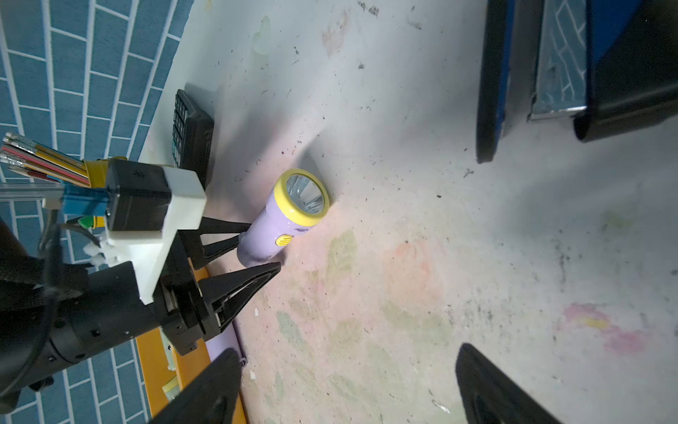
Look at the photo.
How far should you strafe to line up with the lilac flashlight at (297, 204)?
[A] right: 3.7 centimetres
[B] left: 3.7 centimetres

[B]

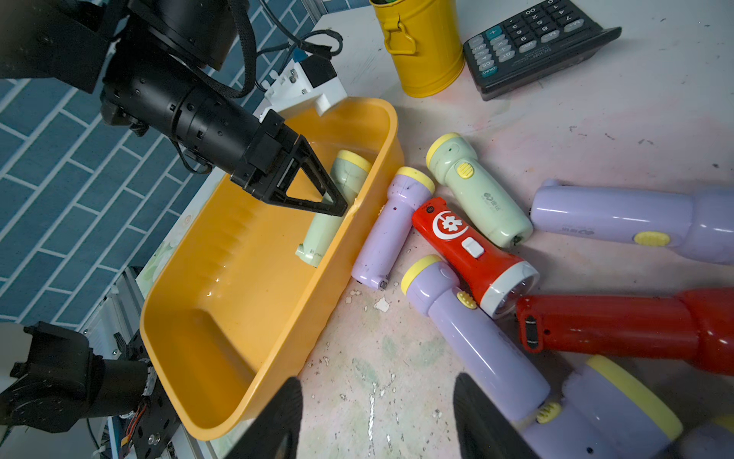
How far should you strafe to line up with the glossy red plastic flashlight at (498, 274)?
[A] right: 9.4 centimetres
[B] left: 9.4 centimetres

[A]

